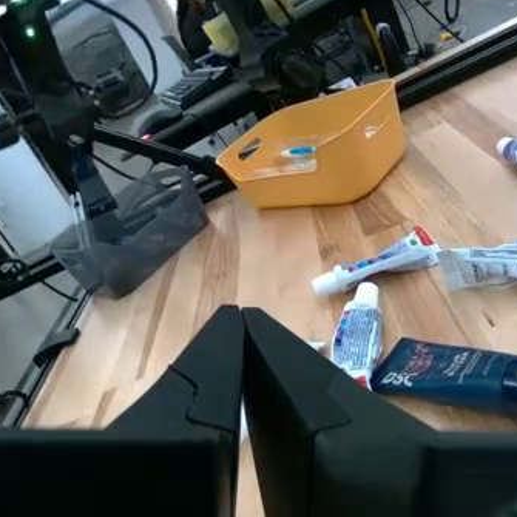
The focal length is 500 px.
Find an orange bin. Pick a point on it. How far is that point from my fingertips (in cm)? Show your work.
Where the fingertips would meet: pixel (242, 326), depth: about 10.9 cm
Orange bin: pixel (335, 161), depth: about 50.0 cm
Ahead = object depth - fingertip depth = 50.0 - 10.9 = 39.1 cm
Right of the fingertips: about 13.1 cm
Down from the fingertips: about -9.8 cm
Distance = sqrt(ahead^2 + right^2 + down^2) = sqrt(39.1^2 + 13.1^2 + (-9.8)^2) = 42.4 cm
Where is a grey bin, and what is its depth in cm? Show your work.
Pixel: (159, 213)
Opposite edges: (74, 278), (196, 191)
Size in the image = sqrt((196 - 74)^2 + (278 - 191)^2) = 150 px
Real size: about 20.2 cm
Distance from the camera = focal length * real size / size in the image = 500 * 20.2 / 150 = 67.3 cm
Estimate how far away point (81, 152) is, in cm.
71.8
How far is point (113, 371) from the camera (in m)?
0.497
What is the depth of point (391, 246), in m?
0.428
